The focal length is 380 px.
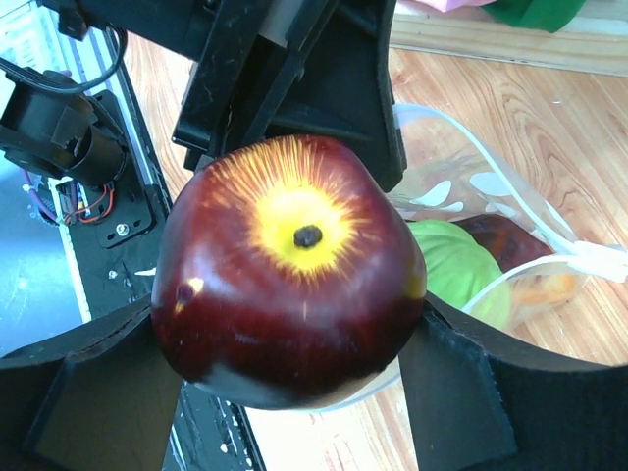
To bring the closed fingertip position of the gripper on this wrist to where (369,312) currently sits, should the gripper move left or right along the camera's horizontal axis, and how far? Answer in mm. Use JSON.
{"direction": "right", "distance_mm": 20}

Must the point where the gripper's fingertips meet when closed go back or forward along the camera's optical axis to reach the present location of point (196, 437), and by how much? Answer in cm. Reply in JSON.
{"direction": "forward", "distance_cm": 22.2}

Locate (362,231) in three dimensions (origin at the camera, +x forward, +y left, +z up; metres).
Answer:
(0.095, -0.013, 0.000)

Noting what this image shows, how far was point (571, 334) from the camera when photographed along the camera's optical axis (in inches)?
13.01

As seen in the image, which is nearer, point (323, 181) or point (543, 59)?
point (323, 181)

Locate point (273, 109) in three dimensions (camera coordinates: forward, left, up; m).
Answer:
(0.120, 0.012, 0.039)

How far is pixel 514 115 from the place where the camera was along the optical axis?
0.38 meters

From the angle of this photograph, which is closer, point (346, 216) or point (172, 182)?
point (346, 216)

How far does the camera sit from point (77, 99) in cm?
34.9

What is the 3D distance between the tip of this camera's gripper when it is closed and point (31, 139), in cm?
30.6

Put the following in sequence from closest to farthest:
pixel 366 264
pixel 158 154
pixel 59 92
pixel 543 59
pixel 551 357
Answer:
pixel 551 357
pixel 366 264
pixel 59 92
pixel 543 59
pixel 158 154

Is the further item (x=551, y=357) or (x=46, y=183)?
(x=46, y=183)

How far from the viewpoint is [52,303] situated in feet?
1.42

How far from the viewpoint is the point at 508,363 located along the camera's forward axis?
2.50 inches

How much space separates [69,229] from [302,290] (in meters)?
0.46

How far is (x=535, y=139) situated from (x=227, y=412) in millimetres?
404

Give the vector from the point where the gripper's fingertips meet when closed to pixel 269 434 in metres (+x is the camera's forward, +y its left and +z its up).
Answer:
(0.210, 0.033, -0.171)

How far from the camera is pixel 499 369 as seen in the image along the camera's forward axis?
64 millimetres

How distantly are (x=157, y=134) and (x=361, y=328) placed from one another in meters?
0.44

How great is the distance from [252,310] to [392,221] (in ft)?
0.14

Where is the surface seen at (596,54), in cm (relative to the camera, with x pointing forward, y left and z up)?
(35.3, -26.7, 16.7)

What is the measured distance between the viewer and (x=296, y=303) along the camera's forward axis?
0.09m

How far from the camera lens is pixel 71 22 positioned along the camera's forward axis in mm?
106

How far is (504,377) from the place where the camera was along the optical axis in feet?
0.20

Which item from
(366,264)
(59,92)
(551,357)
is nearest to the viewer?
(551,357)

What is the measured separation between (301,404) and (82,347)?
0.05 meters
